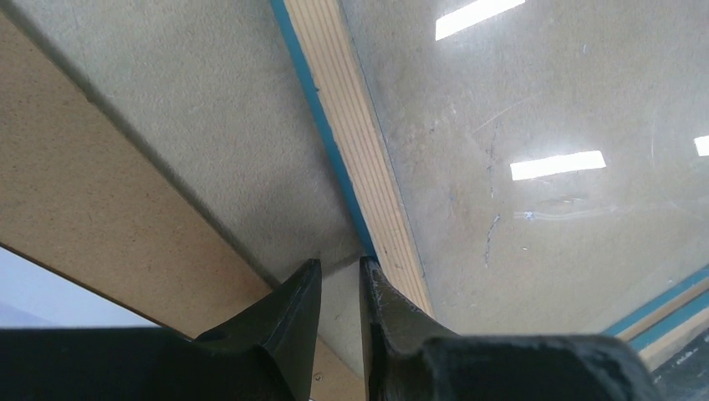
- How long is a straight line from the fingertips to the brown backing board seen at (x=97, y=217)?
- about 3.4 inches
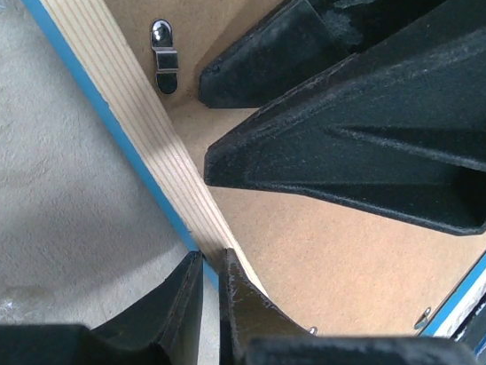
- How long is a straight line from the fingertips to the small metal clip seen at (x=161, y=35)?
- about 3.2 inches
